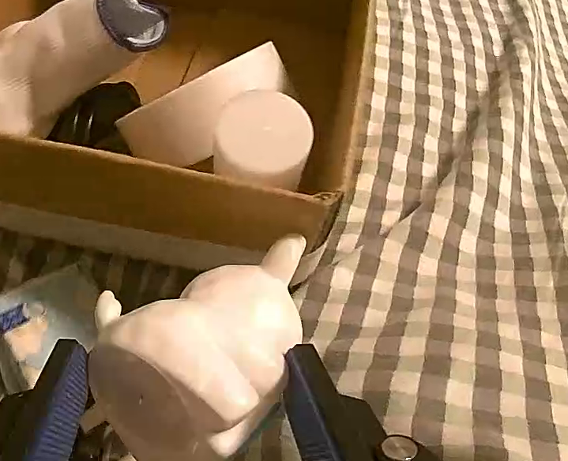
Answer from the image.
### How far is the purple cuff at (126,16) from me, looking through this camera? (Unit: cm) A rough figure will do.
18 centimeters

### How far into the scene is the checked bedcover at (543,171), counting from the camera? (Unit: cm) A rough figure will do.
25 centimeters

### When you look at this photo, can you tell me which of the two, the point at (439,250) or the white rabbit-shaped figurine at (195,369), is positioned farther away from the camera that took it?
The point at (439,250)

### I need to know: is the point at (174,317) over 20 centimeters from the camera? Answer yes or no.
No

### Depth estimate for the point at (322,215), please. (Unit: cm) A rough figure will do.
14 centimeters

